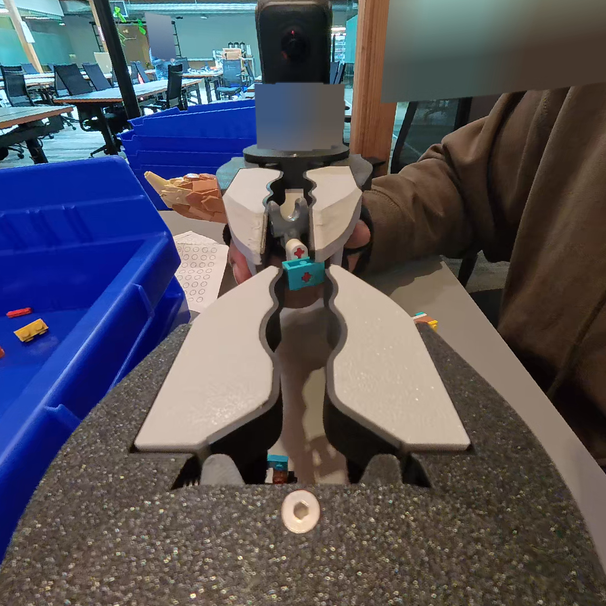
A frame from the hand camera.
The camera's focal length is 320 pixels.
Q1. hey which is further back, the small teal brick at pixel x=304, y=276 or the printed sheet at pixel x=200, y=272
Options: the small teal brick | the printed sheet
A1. the printed sheet

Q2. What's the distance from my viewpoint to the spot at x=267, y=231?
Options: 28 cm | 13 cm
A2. 13 cm

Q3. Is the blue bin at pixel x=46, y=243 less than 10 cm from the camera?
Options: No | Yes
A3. No

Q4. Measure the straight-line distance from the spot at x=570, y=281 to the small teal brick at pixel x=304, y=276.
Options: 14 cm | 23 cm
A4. 23 cm

